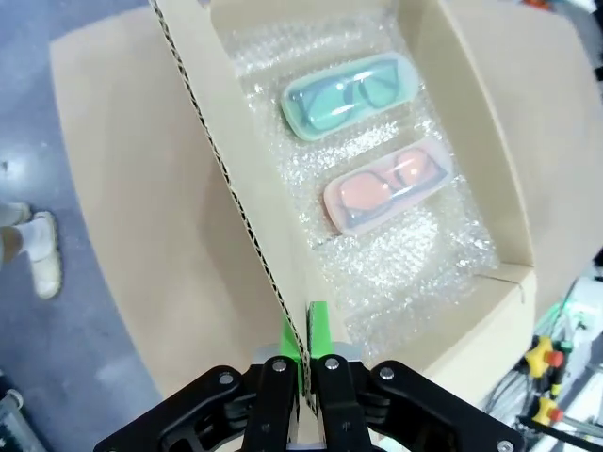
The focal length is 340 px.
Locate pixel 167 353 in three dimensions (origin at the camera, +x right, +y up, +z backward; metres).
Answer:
(-0.133, -0.122, -0.308)

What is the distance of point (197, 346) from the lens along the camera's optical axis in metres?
0.318

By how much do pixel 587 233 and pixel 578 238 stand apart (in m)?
0.060

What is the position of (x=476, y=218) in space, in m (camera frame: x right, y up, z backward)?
(0.207, 0.015, -0.367)

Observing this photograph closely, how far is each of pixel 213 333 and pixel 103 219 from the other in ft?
0.513

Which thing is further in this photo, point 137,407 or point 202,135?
point 137,407

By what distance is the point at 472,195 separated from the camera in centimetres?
36.3

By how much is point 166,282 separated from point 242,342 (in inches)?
3.84

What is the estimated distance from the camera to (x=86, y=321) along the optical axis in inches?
40.06

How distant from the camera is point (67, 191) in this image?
100.0 centimetres

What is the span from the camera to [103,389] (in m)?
1.026

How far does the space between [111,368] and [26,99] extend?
1.069 m

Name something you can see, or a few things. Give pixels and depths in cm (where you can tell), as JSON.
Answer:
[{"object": "mint-green case", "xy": [350, 94]}, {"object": "cardboard box", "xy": [490, 141], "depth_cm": 33.0}]

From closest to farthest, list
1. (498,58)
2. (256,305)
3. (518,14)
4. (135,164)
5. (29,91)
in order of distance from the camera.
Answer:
1. (135,164)
2. (256,305)
3. (498,58)
4. (518,14)
5. (29,91)

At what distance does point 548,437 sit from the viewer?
755 millimetres

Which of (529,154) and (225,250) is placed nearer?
(225,250)

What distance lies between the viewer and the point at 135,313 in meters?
0.299

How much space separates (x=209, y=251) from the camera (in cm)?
32.4
